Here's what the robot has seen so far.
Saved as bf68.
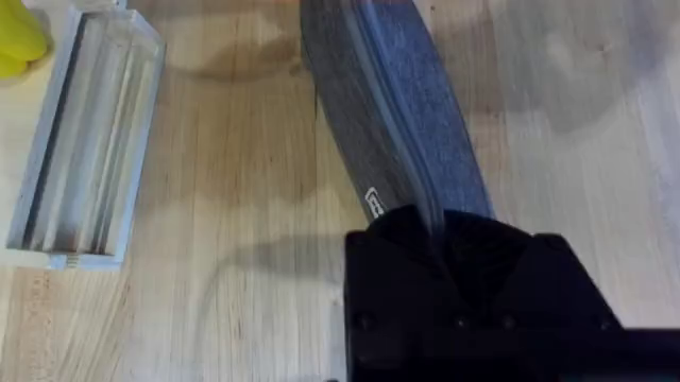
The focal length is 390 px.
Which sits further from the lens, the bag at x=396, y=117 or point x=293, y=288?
Point x=293, y=288 is deeper.
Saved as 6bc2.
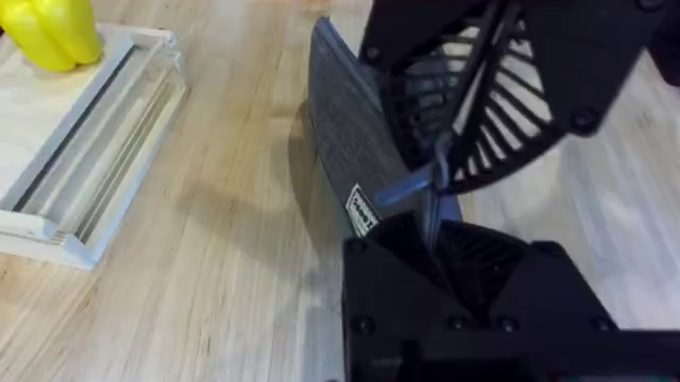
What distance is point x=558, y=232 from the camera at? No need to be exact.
31 centimeters from the camera.
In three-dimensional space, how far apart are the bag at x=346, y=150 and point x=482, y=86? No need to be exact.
roughly 9 centimeters
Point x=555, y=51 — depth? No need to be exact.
Approximately 12 centimeters.
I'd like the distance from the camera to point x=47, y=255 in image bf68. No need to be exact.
It's roughly 22 centimeters from the lens.
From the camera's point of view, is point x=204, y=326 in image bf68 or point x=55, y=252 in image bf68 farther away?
Farther: point x=204, y=326 in image bf68
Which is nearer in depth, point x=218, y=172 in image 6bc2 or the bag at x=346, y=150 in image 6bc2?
Closer: the bag at x=346, y=150 in image 6bc2
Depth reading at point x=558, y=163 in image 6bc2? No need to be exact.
35 centimeters or so.
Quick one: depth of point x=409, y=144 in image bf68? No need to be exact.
The camera is 18 centimeters from point x=409, y=144 in image bf68.
